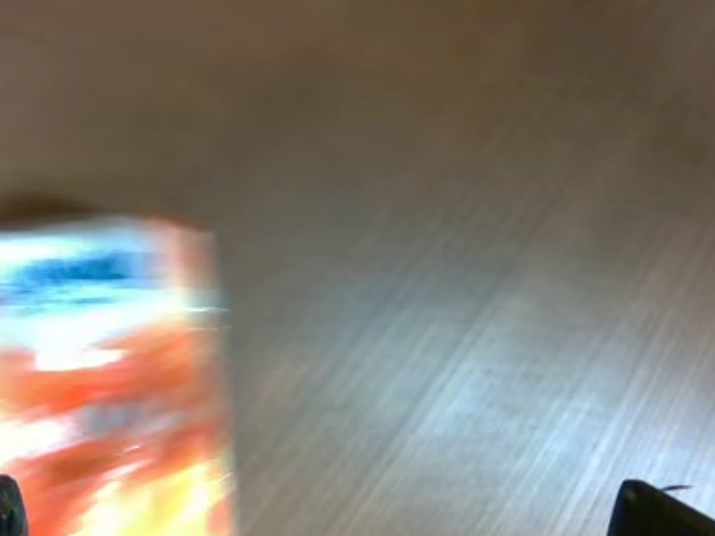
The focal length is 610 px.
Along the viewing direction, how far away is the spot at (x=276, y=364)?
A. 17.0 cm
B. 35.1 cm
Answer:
A
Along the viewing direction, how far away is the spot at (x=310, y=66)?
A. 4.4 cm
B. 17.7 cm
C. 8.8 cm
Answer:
B
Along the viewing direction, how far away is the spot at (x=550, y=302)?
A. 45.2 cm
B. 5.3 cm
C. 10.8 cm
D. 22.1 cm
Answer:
D
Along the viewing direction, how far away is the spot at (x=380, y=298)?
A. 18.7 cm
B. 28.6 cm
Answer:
A
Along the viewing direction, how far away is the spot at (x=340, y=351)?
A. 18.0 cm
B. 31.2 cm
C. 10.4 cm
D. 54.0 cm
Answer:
A
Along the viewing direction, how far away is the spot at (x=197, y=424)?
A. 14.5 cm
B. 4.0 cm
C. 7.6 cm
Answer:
A
